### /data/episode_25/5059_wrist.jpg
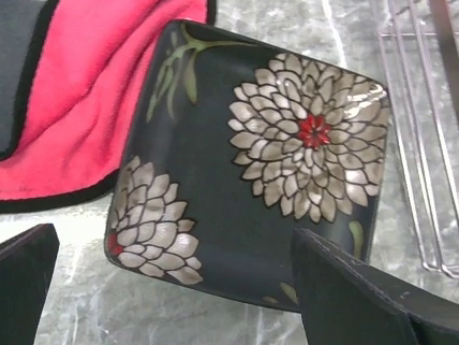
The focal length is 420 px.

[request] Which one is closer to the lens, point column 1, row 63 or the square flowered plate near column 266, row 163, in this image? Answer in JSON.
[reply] {"estimate": "point column 1, row 63"}
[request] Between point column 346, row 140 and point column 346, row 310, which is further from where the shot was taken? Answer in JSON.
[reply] {"estimate": "point column 346, row 140"}
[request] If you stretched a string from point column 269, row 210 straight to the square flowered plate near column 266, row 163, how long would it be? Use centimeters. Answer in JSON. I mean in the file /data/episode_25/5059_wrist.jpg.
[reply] {"estimate_cm": 3.8}
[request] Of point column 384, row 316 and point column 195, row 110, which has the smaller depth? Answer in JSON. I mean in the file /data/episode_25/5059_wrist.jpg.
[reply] {"estimate": "point column 384, row 316"}
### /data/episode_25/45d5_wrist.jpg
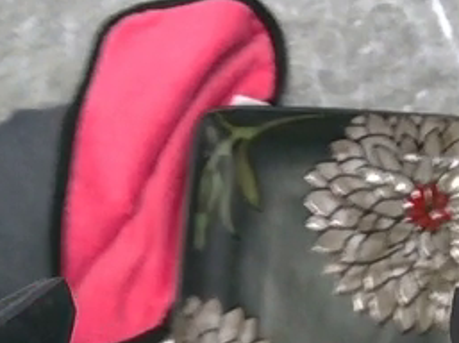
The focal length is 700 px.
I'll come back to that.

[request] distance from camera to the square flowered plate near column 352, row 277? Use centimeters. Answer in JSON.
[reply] {"estimate_cm": 39.8}
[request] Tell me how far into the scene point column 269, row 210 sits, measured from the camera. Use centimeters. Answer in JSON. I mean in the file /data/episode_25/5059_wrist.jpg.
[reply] {"estimate_cm": 32.6}
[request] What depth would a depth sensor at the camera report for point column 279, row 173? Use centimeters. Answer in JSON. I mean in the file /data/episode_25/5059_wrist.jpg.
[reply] {"estimate_cm": 33.5}
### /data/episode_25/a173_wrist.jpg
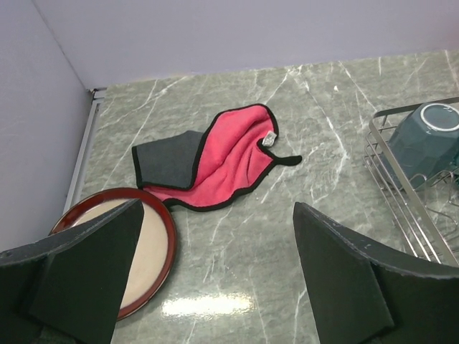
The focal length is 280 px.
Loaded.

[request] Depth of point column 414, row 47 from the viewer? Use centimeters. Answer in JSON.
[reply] {"estimate_cm": 62.4}
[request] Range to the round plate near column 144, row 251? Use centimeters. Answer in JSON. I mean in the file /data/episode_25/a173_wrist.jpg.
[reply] {"estimate_cm": 42.2}
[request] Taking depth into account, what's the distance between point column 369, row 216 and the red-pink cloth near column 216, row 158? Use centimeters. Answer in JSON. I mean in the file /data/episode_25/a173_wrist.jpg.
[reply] {"estimate_cm": 26.3}
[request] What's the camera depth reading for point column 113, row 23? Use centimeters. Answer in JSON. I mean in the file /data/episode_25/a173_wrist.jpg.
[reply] {"estimate_cm": 54.2}
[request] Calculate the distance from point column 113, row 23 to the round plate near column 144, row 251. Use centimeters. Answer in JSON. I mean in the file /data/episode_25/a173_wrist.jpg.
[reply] {"estimate_cm": 43.9}
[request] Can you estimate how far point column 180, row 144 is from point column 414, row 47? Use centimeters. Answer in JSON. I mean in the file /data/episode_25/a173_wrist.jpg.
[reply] {"estimate_cm": 56.9}
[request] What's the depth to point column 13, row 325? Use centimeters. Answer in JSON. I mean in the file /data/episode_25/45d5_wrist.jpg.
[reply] {"estimate_cm": 12.2}
